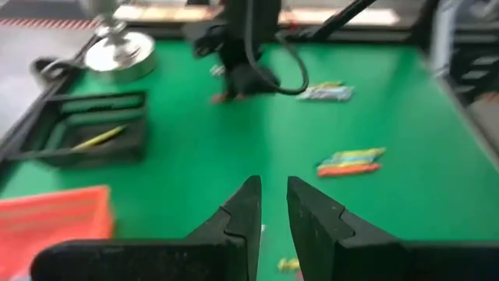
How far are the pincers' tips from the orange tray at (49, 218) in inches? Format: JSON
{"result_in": 12.5}
